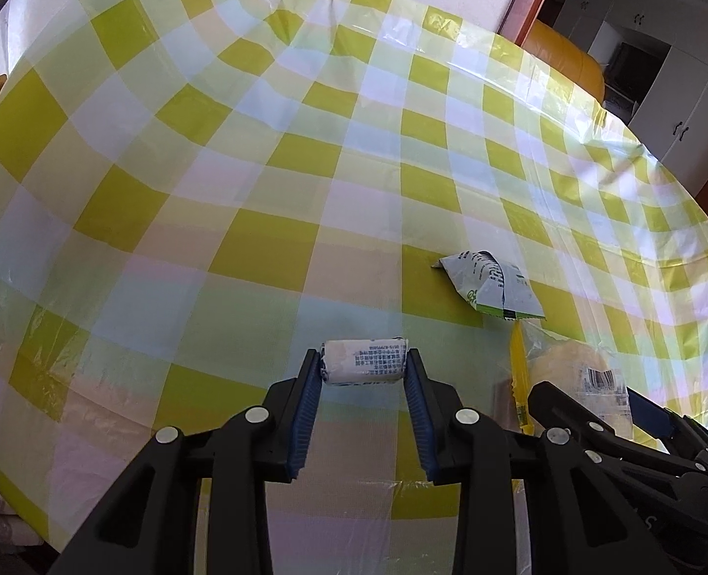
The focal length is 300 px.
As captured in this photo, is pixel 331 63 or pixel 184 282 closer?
pixel 184 282

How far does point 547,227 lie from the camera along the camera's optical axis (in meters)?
0.279

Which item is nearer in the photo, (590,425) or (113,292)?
(590,425)

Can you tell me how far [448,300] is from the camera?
184mm

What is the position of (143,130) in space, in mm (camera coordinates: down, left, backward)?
(-120, 164, -169)

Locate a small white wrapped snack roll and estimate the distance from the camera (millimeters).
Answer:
(365,361), 112 millimeters

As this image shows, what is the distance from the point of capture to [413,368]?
103mm

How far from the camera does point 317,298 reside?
6.50 inches

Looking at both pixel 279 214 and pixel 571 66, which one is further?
pixel 571 66

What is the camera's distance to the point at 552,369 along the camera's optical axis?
0.129m

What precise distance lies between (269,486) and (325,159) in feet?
0.777

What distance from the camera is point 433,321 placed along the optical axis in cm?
17.3

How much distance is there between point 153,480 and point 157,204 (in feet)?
0.603

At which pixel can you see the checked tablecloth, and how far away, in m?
(264,178), 0.212 m

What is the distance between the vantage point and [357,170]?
0.244 m

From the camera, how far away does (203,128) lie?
0.682 ft

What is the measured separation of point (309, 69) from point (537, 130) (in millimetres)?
345

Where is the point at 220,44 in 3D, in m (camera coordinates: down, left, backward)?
(-0.254, 0.143, -0.219)

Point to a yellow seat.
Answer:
(564, 50)

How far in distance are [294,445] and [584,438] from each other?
0.323 feet
